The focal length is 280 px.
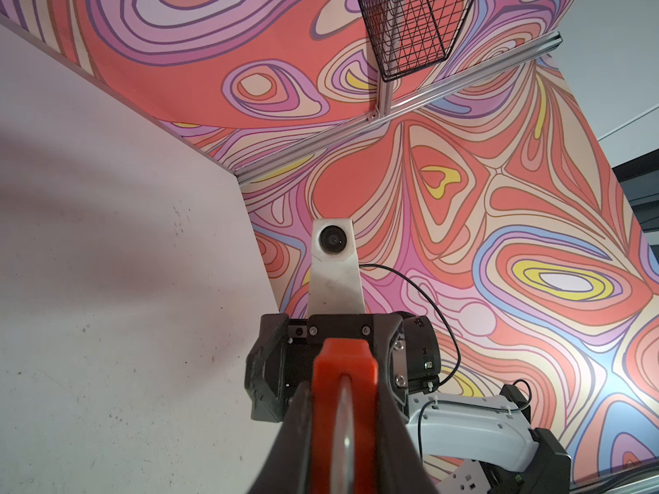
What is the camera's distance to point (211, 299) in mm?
470

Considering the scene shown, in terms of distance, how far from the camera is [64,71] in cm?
34.2

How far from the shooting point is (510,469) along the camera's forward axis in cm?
31.9

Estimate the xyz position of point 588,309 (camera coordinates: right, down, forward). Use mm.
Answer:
(650, 147, 674)

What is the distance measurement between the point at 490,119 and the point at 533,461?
739mm

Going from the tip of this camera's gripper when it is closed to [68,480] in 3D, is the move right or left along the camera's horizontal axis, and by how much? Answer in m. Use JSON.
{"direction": "left", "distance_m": 0.198}

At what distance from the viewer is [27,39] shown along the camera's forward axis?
327 mm

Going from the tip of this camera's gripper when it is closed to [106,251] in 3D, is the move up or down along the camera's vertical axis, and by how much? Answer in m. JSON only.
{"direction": "up", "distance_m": 0.045}

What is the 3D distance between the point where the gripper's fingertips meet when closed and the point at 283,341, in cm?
11.4

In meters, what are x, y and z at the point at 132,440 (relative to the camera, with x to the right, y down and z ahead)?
(-0.186, 0.170, 0.270)

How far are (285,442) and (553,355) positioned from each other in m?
0.87

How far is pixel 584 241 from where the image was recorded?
68.3cm

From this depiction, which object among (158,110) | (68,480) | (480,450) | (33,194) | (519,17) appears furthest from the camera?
(519,17)

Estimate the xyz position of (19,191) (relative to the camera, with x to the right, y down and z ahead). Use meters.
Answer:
(-0.272, -0.046, 0.252)

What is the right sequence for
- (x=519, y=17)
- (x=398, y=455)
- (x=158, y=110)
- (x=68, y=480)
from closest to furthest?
(x=398, y=455), (x=68, y=480), (x=158, y=110), (x=519, y=17)

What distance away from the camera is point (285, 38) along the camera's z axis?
476 millimetres

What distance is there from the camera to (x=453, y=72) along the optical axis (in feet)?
2.43

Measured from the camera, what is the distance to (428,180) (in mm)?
757

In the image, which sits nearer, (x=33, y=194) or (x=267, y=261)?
(x=33, y=194)

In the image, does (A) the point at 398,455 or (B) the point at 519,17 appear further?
(B) the point at 519,17

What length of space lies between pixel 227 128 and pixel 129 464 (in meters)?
0.57

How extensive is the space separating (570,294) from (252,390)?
33.30 inches

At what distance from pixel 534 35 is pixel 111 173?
1.00 m

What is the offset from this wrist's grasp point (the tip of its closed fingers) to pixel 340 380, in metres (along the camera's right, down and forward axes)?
(0.001, -0.014, -0.016)

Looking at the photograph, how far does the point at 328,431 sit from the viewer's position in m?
0.07

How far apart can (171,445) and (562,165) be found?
968 mm
